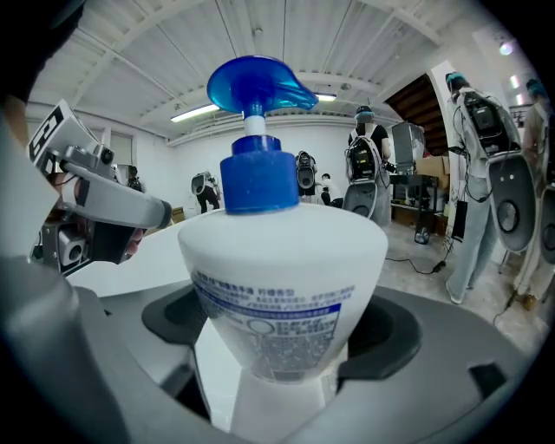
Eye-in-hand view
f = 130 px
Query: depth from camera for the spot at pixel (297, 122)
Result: The depth is 3091mm.
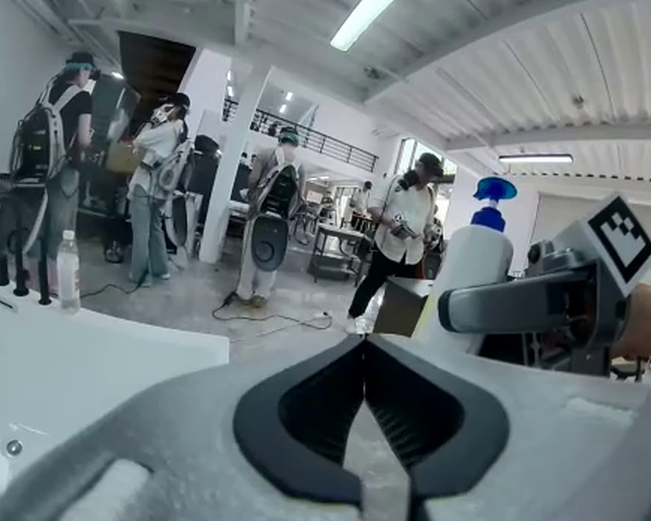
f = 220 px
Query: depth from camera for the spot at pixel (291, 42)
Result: The depth is 2033mm.
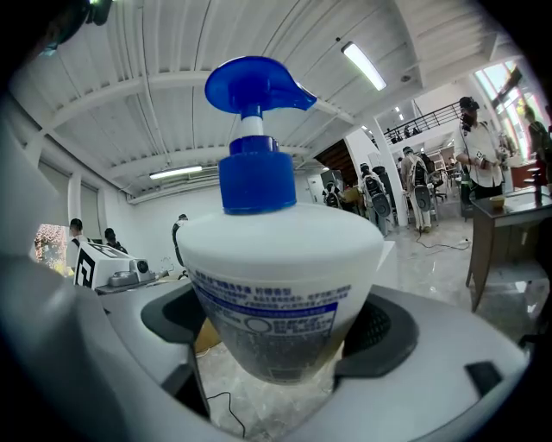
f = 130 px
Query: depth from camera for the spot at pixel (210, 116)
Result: The depth is 1689mm.
